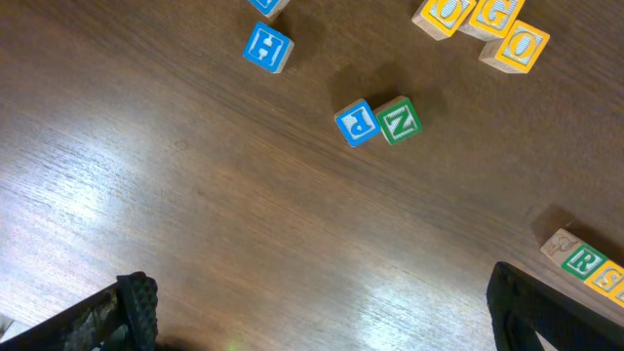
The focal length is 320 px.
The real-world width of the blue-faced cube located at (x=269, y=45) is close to 3.4 cm.
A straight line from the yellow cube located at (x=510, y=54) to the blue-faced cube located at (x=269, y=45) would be 18.9 cm long.
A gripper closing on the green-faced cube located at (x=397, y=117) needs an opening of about 2.9 cm.
